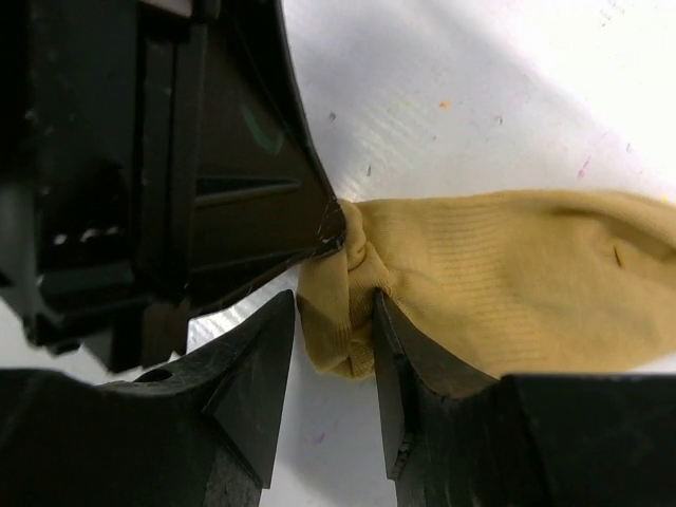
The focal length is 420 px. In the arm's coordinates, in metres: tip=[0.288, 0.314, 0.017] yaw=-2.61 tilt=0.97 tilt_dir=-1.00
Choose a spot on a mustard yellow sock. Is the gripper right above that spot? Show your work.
Mustard yellow sock: at (533, 280)
Spot straight below the gripper: (331, 302)
Offset right in the picture ≈ 0.072 m
Offset up in the picture ≈ 0.009 m
Picture right, in the arm's axes = (cos(yaw), sin(yaw)) = (cos(-2.61), sin(-2.61)) = (-0.862, -0.507)
Picture up, in the arm's axes = (-sin(yaw), cos(yaw)) = (0.507, -0.862)
Move = offset right · picture right + offset up · picture up = 0.072 · (-0.862, -0.507) + 0.009 · (0.507, -0.862) = (-0.058, -0.044) m
Goal = tip + move = (0.288, 0.314) + (-0.058, -0.044) = (0.230, 0.270) m
Length of the move = √((-0.058)² + (-0.044)²) = 0.073 m
Lined up (within 0.02 m)? 0.073 ≥ 0.02, so no
